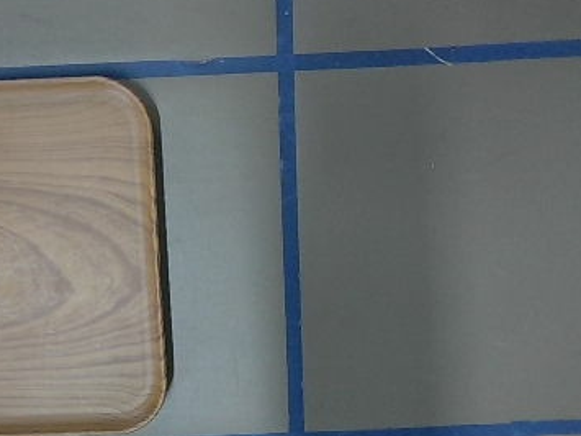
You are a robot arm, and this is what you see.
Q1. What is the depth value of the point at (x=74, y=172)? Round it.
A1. around 46cm

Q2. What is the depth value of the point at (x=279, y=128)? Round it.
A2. around 46cm

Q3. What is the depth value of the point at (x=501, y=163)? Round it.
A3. around 48cm

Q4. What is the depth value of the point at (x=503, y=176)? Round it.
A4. around 48cm

